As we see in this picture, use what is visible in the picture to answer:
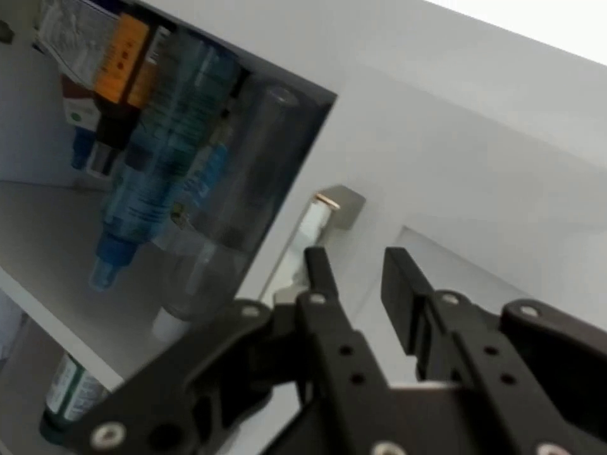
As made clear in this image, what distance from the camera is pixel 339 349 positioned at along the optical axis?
0.322 feet

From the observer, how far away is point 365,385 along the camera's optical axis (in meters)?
0.087

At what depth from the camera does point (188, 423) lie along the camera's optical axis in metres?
0.084

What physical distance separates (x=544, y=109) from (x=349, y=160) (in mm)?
84

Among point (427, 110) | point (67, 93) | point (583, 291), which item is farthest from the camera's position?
point (67, 93)

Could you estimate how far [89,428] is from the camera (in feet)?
0.259

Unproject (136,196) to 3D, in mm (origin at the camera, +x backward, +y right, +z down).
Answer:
(-316, -117, -21)

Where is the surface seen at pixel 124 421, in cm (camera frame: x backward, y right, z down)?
(-8.1, -3.2, 3.5)

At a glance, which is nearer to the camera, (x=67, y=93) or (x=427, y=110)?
(x=427, y=110)

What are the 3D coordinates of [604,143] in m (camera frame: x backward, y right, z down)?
(-0.196, 0.120, -0.034)

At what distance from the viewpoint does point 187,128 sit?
0.317 m

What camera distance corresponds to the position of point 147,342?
15.12 inches

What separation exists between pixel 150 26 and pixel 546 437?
0.323m

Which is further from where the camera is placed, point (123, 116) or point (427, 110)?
point (123, 116)

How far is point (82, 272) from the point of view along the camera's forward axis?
0.432 metres

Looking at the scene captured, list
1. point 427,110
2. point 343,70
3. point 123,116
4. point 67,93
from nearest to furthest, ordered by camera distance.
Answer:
point 427,110 → point 343,70 → point 123,116 → point 67,93

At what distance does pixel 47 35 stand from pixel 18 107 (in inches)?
5.32

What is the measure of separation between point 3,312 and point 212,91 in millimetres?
326

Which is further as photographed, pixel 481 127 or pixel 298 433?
pixel 481 127

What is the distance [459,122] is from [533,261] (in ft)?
0.217

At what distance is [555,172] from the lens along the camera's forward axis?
197 millimetres

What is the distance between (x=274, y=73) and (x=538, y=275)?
19.1cm

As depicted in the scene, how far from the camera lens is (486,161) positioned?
8.09 inches
